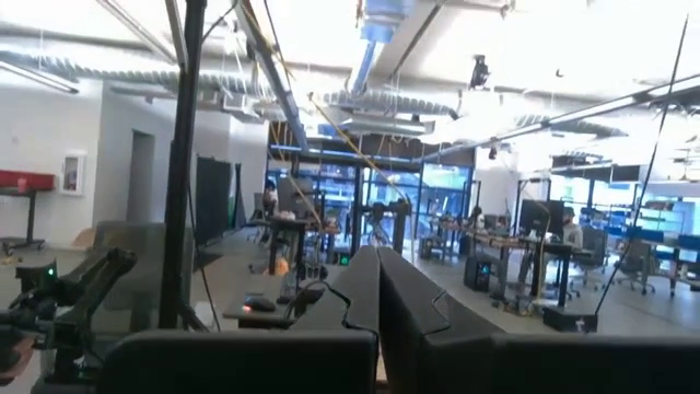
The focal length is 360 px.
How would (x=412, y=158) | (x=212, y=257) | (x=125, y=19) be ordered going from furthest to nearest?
1. (x=412, y=158)
2. (x=212, y=257)
3. (x=125, y=19)

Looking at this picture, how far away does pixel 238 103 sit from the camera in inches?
213.60

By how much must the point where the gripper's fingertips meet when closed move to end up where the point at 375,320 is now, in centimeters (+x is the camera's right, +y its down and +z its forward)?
(-0.5, 0.3, -4.5)

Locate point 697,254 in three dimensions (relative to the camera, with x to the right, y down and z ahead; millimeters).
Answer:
(5382, 840, 5407)

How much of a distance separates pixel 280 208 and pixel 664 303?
568.1 centimetres

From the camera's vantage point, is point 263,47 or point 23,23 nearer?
point 263,47

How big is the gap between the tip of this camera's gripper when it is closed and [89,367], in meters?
1.14

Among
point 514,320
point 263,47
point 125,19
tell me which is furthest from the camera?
point 514,320

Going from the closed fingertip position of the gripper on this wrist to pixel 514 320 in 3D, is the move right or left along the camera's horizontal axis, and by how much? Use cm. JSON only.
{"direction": "right", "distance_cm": 204.0}

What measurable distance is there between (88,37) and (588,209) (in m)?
7.63

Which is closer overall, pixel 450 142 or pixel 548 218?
pixel 548 218

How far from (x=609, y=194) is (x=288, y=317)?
6054mm

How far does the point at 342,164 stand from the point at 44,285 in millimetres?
5101

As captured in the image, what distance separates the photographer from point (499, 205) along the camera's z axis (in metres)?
5.85

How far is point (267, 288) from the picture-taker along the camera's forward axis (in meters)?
1.61

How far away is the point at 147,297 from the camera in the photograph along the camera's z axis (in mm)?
1771

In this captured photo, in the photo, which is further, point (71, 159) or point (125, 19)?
point (71, 159)

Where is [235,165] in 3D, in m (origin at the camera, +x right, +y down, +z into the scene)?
(-1.966, -0.598, 6.264)

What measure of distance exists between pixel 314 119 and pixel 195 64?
5131 mm

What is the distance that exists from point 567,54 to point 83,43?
5935 mm

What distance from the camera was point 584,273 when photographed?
555.0 cm

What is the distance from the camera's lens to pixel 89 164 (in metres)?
5.30

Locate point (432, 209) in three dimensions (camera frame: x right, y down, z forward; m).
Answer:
(1.462, 0.169, 6.070)

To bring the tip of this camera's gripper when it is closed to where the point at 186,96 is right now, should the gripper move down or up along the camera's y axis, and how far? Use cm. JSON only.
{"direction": "up", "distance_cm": 27.9}

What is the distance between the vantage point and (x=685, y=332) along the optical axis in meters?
4.18

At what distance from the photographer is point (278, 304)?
1424 millimetres

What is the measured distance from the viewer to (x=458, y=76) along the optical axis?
477.6 cm
